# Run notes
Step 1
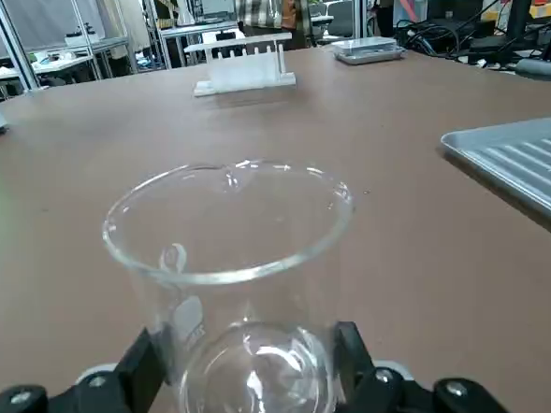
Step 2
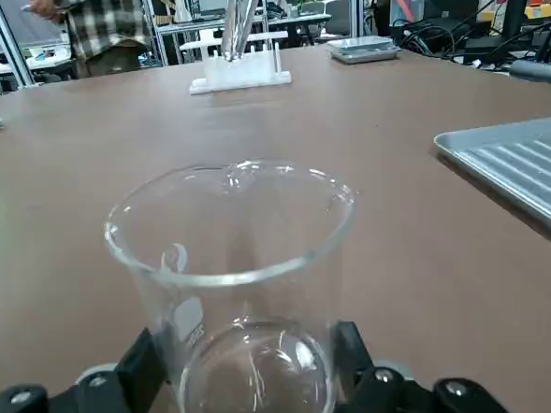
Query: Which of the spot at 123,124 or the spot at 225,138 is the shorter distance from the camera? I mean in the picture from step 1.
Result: The spot at 225,138.
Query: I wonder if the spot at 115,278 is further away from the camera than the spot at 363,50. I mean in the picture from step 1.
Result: No.
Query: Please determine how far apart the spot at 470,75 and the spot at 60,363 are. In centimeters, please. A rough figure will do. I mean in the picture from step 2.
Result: 74 cm.
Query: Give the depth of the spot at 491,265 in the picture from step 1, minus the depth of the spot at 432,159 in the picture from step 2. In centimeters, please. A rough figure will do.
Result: -14 cm.
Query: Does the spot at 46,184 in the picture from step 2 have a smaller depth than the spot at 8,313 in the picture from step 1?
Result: No.
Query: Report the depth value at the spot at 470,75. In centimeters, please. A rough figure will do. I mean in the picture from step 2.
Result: 66 cm.
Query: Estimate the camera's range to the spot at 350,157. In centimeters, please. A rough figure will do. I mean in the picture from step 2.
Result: 39 cm.
